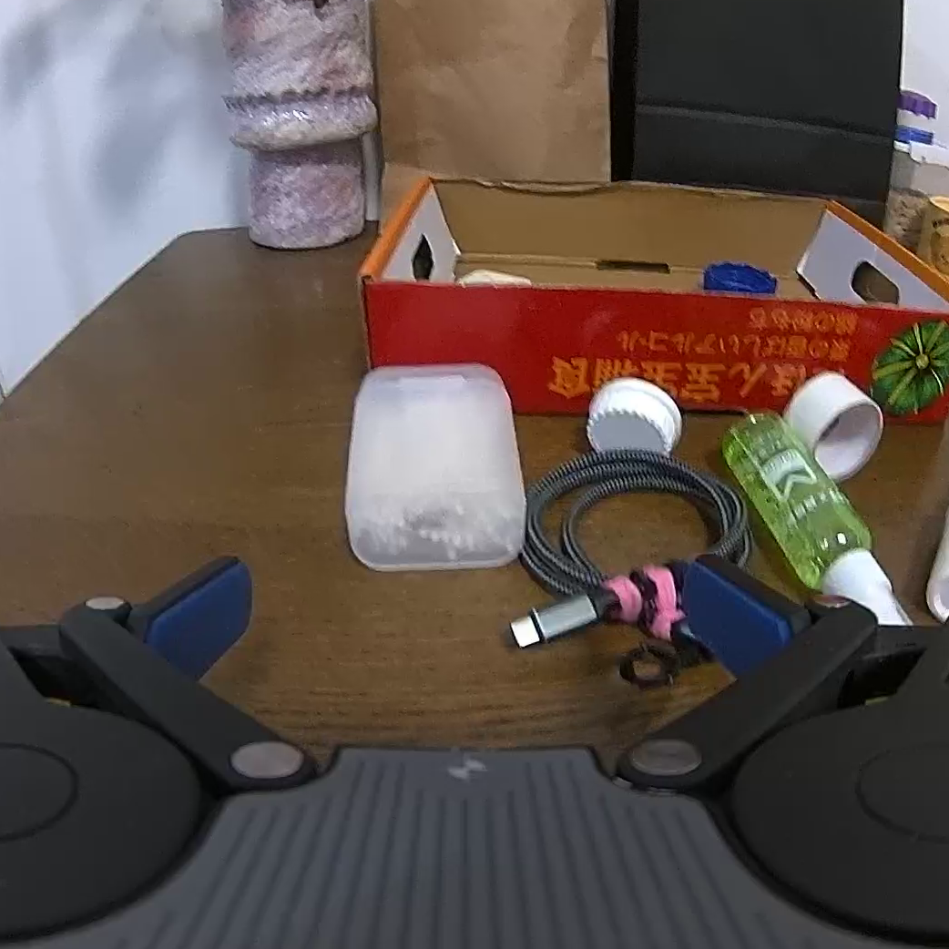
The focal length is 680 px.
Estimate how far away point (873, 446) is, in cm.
27.7
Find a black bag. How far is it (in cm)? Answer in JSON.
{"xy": [760, 50], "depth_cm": 47.7}
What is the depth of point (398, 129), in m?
0.577
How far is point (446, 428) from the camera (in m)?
0.259
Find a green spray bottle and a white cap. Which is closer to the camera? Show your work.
Green spray bottle: at (801, 511), depth ≈ 22.9 cm
White cap: at (631, 415), depth ≈ 27.7 cm
Compare the depths: 22.9 < 27.7
Answer: green spray bottle
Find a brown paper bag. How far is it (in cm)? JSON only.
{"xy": [490, 58], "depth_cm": 53.2}
